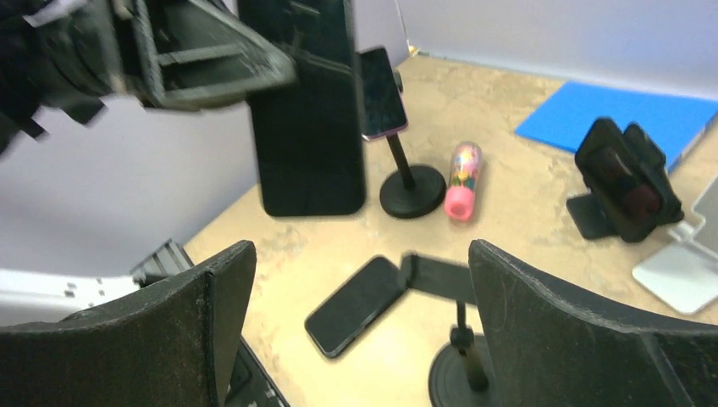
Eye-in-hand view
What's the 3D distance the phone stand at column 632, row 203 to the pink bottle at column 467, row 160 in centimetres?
I'd say 22.6 cm.
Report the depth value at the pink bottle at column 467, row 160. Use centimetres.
56.4 cm or so.
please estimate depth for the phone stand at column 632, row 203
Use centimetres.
Close to 39.2 cm.
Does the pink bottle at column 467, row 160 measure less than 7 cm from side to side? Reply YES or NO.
YES.
